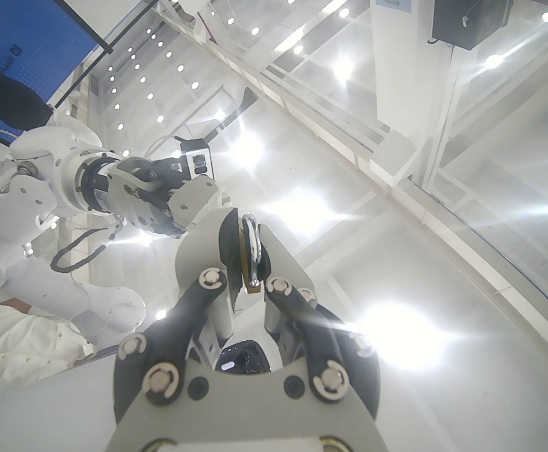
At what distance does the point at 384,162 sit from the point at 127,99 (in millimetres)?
11784

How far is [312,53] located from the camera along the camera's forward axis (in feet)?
26.560

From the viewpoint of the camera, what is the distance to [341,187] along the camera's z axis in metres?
6.950

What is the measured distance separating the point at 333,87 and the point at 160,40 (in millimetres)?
9693

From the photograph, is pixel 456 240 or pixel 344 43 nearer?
pixel 456 240

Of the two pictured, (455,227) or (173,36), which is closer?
(455,227)

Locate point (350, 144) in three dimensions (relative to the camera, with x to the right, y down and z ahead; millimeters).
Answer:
(1973, -2093, 6046)

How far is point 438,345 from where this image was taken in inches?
201.54

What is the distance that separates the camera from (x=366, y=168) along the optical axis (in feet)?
20.097

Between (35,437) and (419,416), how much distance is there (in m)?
6.468

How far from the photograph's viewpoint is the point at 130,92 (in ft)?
33.892

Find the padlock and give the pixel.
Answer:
[248,259]

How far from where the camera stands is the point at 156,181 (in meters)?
0.195

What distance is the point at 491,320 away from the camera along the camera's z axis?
4.962 meters

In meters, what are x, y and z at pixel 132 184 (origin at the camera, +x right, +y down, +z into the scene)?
(-0.128, -0.038, 0.194)

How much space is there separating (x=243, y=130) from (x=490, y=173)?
7.435 meters

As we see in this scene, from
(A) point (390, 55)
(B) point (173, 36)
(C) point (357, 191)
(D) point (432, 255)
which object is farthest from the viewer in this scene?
(B) point (173, 36)

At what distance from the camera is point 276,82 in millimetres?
8233
